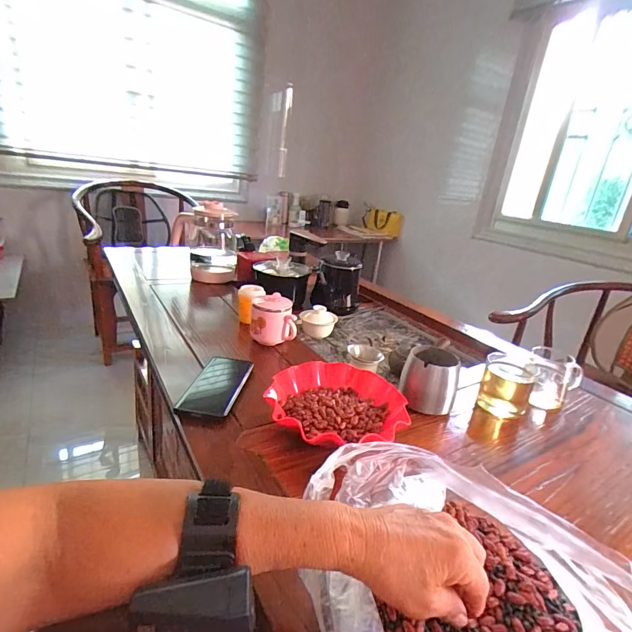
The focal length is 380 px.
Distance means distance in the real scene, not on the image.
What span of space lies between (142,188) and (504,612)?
2.254 metres

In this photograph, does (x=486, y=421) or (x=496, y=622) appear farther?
(x=486, y=421)

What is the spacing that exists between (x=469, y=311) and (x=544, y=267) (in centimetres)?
43.3

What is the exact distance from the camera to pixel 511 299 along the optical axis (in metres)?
2.016

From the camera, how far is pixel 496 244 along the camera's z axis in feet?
6.671

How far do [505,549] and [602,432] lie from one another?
35.1 centimetres

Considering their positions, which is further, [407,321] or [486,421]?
[407,321]

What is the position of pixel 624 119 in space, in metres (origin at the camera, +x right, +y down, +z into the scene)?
(1.594, -1.018, 1.966)

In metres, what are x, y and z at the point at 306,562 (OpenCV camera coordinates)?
(-0.006, 0.167, 0.258)

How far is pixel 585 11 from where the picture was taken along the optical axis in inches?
57.13

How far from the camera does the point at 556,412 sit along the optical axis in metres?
0.637

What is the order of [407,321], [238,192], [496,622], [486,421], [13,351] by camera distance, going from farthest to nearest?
[238,192]
[13,351]
[407,321]
[486,421]
[496,622]

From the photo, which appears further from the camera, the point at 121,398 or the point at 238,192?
the point at 238,192

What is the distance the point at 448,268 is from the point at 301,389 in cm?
182.4

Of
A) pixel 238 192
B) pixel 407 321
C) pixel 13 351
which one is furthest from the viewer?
pixel 238 192

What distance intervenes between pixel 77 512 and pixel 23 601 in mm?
52

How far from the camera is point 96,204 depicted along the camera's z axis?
6.230ft

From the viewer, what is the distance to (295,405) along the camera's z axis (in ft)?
1.698

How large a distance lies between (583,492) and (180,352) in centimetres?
130.9

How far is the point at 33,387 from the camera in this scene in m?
1.678

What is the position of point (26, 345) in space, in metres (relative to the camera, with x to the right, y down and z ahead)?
(-1.461, 0.148, 1.917)

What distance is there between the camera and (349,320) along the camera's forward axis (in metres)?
1.053

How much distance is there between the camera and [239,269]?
44.38 inches
